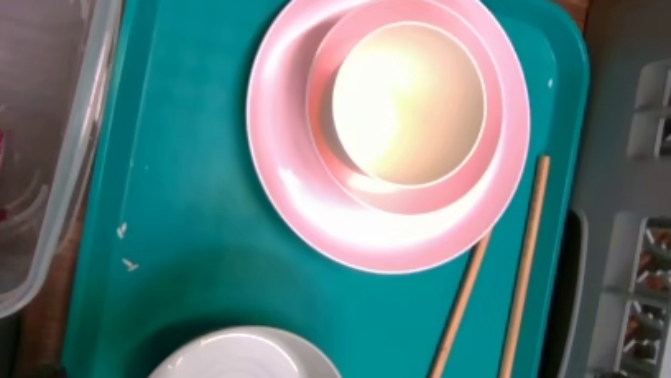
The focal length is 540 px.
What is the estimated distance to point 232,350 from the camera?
12.23 inches

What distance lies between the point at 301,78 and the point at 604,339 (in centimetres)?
25.0

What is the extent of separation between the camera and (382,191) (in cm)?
29.2

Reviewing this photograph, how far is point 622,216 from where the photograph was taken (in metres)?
0.340

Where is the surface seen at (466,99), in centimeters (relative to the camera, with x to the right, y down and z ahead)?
(6.3, -4.3, 26.0)

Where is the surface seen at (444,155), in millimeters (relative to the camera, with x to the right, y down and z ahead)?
(53, -16, 259)

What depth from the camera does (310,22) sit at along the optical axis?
31.7cm

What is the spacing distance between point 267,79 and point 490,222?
0.168 meters

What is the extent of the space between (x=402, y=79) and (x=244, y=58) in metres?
0.104

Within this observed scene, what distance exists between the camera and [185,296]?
308mm

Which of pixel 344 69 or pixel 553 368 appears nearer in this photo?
pixel 344 69

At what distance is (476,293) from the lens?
37.0cm

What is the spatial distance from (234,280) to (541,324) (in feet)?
0.713

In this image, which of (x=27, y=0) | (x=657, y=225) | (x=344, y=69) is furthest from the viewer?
(x=657, y=225)

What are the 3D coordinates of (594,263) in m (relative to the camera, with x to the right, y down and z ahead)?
(0.171, 0.050, 0.352)

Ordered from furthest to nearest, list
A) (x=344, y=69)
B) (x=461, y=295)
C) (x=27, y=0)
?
1. (x=461, y=295)
2. (x=27, y=0)
3. (x=344, y=69)

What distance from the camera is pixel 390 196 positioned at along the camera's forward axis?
0.294 meters

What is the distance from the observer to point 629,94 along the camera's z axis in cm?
35.1

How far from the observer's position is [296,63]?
0.318 metres

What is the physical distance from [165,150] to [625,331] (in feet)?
0.976

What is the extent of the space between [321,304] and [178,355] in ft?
0.308

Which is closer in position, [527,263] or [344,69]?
[344,69]
